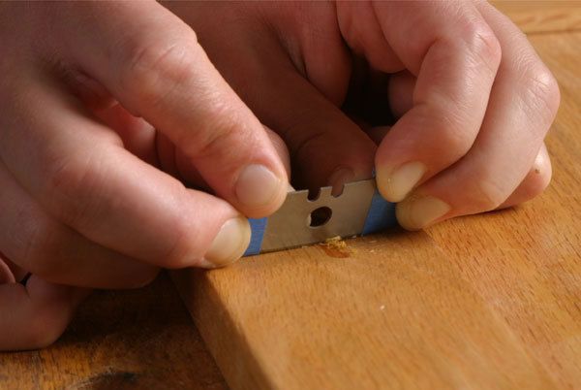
| the blue tape at (379, 215) distance from lens (inches) | 13 |
